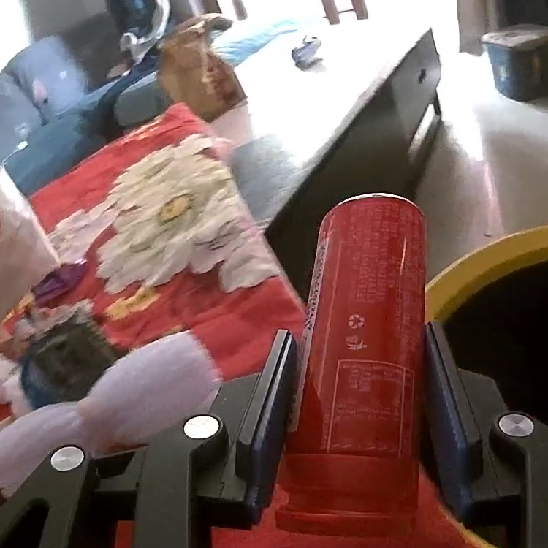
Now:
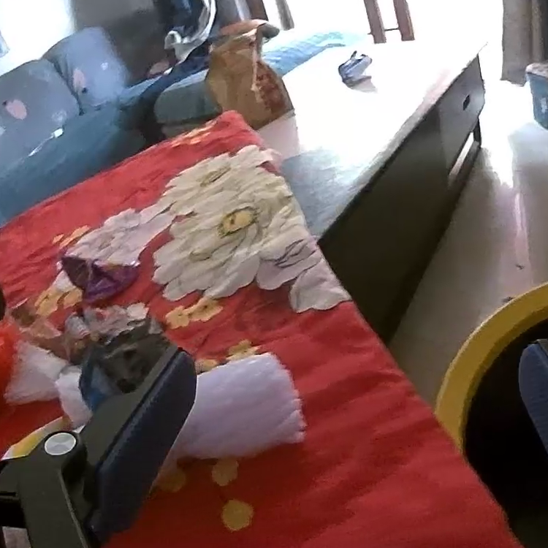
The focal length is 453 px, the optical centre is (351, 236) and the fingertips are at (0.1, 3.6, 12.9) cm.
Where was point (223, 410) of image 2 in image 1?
[140, 393]
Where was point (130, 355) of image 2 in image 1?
[61, 347]
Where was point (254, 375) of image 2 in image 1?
[168, 355]
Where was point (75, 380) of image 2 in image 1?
[17, 378]
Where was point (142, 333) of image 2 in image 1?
[70, 324]
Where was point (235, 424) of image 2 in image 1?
[155, 407]
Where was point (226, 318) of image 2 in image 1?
[162, 305]
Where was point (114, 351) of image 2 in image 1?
[46, 344]
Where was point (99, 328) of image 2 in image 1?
[43, 327]
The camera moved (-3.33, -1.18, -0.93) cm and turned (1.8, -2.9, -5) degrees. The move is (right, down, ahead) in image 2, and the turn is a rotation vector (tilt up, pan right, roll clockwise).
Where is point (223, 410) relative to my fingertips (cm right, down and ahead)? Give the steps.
Same point in image 1: (140, 393)
Lens distortion: too large to triangulate
Estimated depth ~ 19.6 cm
Right of the camera ~ -6.1 cm
Down from the camera ~ 8.2 cm
From the fingertips = (right, down, depth) - fingertips = (-6.1, 8.2, 19.6) - (0.1, 3.6, 12.9) = (-6.2, 4.6, 6.7) cm
Between the fingers? no
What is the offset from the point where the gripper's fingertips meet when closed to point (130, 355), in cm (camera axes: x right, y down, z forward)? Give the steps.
Same point in image 1: (61, 347)
Lens distortion: too large to triangulate
Estimated depth ~ 22.7 cm
Right of the camera ~ -12.5 cm
Down from the camera ~ 6.7 cm
From the fingertips = (right, down, depth) - fingertips = (-12.5, 6.7, 22.7) - (0.1, 3.6, 12.9) = (-12.6, 3.1, 9.8) cm
Between the fingers? no
